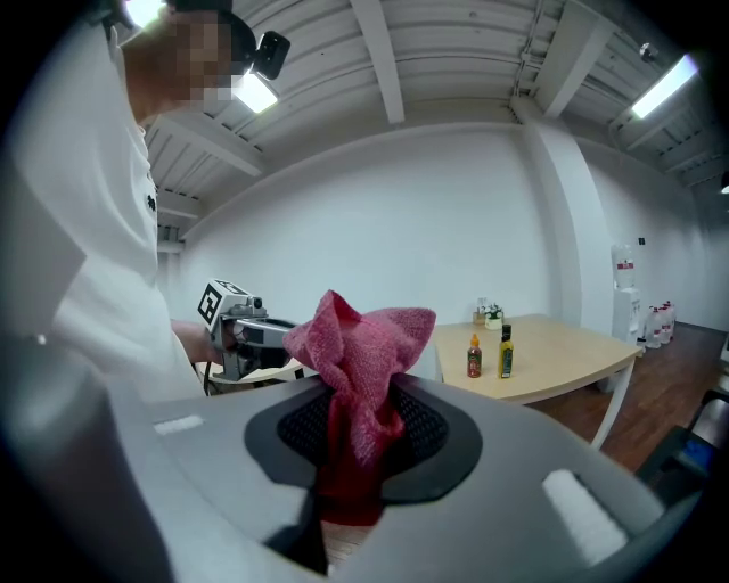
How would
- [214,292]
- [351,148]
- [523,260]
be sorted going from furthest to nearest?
[351,148] > [523,260] > [214,292]

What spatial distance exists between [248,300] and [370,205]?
1.47 metres

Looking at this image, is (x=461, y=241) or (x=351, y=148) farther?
(x=351, y=148)

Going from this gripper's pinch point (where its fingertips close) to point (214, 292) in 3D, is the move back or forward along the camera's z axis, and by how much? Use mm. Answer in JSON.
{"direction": "forward", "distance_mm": 97}

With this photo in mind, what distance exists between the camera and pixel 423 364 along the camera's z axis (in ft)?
4.30

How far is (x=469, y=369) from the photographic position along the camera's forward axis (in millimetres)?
567

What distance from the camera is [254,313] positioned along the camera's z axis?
9.37 inches

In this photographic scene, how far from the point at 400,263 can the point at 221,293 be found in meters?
1.34

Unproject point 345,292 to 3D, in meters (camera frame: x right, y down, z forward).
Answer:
(-0.193, 0.034, 1.569)

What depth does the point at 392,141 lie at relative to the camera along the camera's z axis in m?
1.38

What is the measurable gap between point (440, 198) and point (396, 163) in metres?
0.53

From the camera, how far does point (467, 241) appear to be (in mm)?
1274

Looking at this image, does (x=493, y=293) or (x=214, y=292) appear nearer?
(x=214, y=292)

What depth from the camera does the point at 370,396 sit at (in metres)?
0.08

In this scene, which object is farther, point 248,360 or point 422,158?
point 422,158

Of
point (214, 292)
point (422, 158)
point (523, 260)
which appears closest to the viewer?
point (214, 292)

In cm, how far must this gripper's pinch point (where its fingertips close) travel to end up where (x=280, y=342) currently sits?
13.9

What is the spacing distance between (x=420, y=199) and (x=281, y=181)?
1.59 metres

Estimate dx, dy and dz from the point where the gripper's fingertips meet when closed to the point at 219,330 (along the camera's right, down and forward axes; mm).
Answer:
(-203, 7, 91)

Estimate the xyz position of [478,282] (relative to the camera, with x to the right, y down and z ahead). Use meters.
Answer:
(0.921, -0.045, 1.266)

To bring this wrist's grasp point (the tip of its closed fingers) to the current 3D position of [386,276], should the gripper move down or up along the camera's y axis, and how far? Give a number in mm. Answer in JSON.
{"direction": "up", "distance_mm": 159}

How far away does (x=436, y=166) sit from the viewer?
4.248 ft

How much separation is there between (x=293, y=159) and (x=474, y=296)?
2.32 meters

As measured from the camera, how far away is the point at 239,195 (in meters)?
1.86

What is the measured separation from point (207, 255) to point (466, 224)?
138.53 inches

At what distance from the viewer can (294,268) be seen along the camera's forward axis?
5.596 feet

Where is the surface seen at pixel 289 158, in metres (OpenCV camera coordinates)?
(-0.883, -1.493, 1.606)
